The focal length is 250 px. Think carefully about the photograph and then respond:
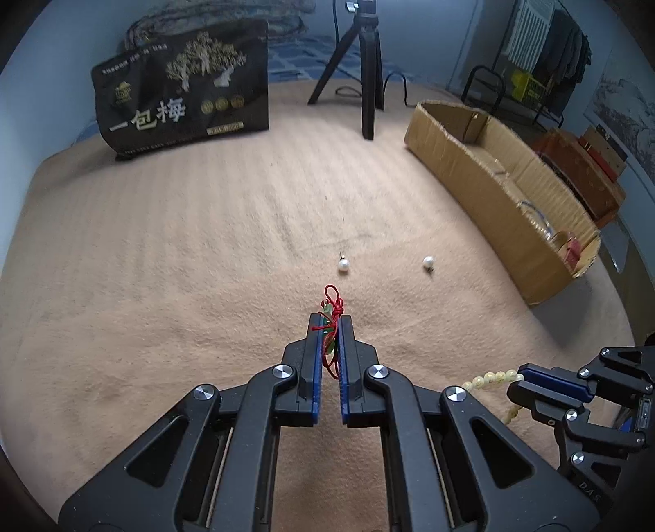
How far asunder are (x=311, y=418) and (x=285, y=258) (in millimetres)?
132

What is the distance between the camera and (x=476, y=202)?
21.6 centimetres

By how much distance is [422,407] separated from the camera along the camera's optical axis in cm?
6.6

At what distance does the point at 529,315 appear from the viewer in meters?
0.180

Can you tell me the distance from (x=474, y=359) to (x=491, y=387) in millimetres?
29

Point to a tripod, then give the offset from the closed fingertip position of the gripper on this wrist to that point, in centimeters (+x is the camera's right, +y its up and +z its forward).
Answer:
(364, 70), offset (4.7, 27.7, 12.6)

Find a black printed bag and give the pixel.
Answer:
(180,102)

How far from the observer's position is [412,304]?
17.6 centimetres

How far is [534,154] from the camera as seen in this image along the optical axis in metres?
0.249

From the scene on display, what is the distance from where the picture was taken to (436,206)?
0.238 m

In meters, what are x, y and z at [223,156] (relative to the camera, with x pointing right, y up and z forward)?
(-0.118, 0.115, 0.251)

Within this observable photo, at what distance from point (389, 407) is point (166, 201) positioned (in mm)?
247

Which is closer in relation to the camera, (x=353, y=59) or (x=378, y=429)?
(x=378, y=429)

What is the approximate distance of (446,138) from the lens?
0.215 metres

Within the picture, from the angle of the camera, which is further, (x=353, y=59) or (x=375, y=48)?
(x=353, y=59)

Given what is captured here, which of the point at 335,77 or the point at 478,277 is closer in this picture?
the point at 478,277

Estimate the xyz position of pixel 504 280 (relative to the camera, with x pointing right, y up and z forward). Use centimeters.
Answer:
(16.8, -2.1, 19.8)

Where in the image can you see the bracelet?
(491, 377)

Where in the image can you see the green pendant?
[328,342]

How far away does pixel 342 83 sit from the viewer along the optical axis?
428 mm

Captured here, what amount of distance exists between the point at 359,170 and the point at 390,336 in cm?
17.4
